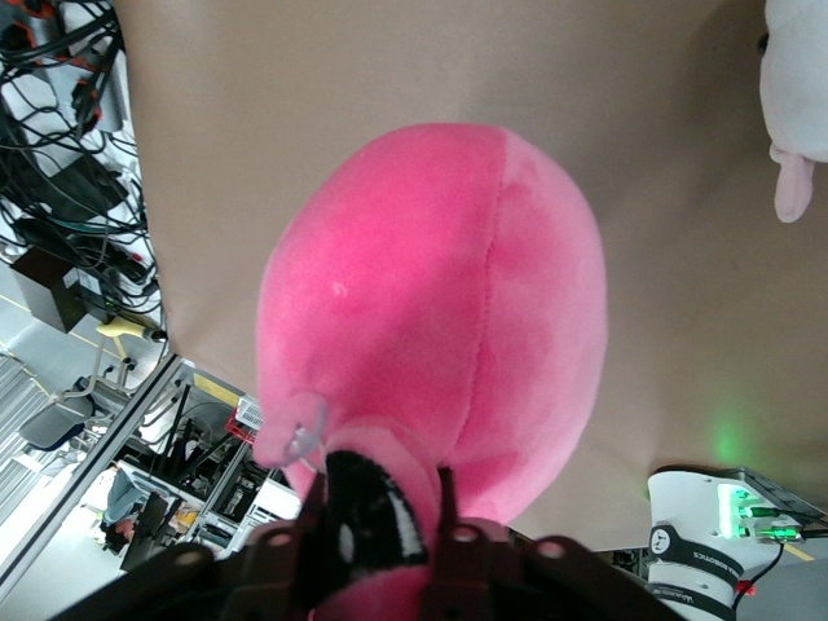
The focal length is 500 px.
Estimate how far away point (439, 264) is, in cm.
15.4
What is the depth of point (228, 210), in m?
0.729
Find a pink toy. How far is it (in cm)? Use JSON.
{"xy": [432, 307], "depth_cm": 15.2}
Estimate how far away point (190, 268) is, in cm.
91.0
